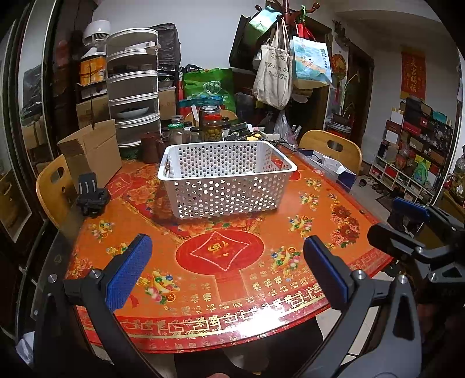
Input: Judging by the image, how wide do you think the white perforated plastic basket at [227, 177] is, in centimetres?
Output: About 28.3 centimetres.
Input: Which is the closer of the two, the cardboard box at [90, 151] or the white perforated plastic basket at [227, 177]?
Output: The closer one is the white perforated plastic basket.
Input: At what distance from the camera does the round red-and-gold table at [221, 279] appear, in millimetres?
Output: 289 millimetres from the camera.
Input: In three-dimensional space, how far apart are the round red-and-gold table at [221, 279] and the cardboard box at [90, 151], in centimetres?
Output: Roughly 50.8 centimetres.
